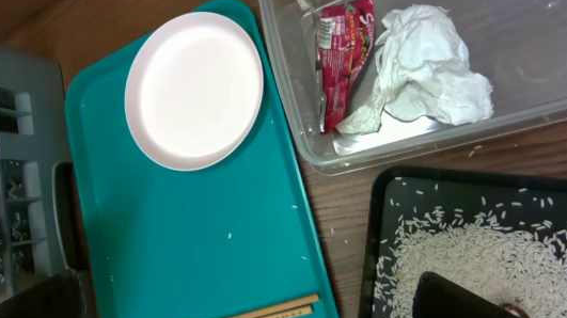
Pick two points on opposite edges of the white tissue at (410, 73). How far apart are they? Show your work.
Real size ≈ 9.6 cm
Opposite edges: (405, 9), (415, 119)
Size in the image = √((415 − 405)² + (119 − 9)²) = 110 px
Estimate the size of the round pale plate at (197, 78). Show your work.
Real size ≈ 18.7 cm
Opposite edges: (194, 13), (194, 169)
Size in the image = 169 − 13 = 156 px
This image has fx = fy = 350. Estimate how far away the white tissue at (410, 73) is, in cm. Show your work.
Depth = focal length × real size ÷ size in the image = 350 × 9.6 ÷ 110 = 30.5 cm
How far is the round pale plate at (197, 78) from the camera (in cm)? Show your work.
Depth = focal length × real size ÷ size in the image = 350 × 18.7 ÷ 156 = 42.0 cm
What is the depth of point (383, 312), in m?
0.325
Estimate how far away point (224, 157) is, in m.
0.386
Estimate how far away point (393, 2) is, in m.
0.336
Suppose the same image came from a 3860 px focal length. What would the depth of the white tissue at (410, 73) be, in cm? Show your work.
Depth = focal length × real size ÷ size in the image = 3860 × 9.6 ÷ 110 = 336.9 cm
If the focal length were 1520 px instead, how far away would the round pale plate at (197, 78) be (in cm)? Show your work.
Depth = focal length × real size ÷ size in the image = 1520 × 18.7 ÷ 156 = 182.2 cm
